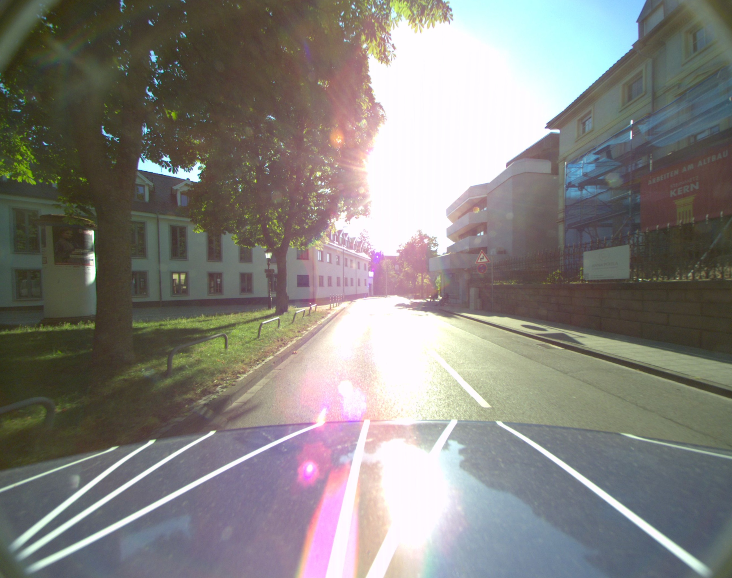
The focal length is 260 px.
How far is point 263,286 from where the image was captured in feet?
80.6

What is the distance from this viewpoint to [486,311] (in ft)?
51.1

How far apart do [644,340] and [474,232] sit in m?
27.4

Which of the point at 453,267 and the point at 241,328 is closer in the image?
the point at 241,328

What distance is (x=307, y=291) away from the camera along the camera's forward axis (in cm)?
2733

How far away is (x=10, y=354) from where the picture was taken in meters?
5.05

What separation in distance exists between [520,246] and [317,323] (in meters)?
20.8

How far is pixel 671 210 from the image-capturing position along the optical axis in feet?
26.8

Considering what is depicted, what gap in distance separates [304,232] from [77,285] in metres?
9.31

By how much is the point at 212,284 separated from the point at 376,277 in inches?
1706

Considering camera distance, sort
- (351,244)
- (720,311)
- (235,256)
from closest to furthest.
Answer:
(720,311), (235,256), (351,244)

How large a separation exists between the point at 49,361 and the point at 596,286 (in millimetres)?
13601

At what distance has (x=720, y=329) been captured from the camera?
17.3 ft

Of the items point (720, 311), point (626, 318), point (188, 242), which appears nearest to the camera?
point (720, 311)

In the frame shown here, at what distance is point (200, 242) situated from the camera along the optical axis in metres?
21.4

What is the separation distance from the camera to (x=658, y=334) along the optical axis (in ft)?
21.0

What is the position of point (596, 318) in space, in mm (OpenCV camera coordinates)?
(7342, 843, 8252)

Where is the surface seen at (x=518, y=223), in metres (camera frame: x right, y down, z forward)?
(13.76, -6.21, 23.47)

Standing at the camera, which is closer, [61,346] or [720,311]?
[720,311]

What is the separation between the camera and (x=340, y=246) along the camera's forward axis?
34.2 metres

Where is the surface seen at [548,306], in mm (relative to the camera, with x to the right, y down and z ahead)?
(7309, 578, 10397)

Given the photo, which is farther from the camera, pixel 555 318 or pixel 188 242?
pixel 188 242

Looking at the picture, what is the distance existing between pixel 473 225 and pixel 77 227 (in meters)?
32.2
